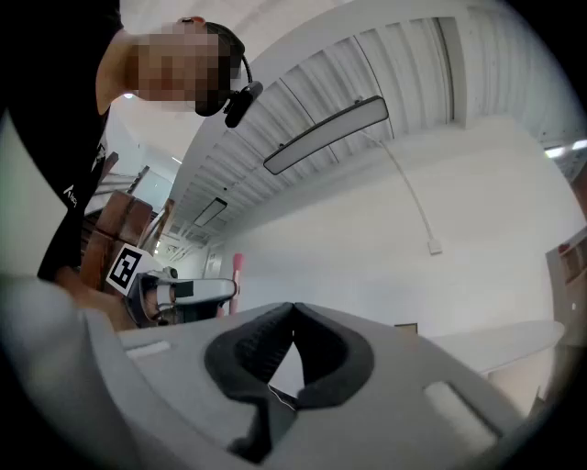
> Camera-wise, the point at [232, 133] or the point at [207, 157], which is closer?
point at [232, 133]
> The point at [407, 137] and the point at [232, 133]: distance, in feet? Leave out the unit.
6
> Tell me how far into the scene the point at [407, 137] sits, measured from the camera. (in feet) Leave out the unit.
3
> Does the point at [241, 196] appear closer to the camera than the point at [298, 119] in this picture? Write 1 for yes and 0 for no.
0
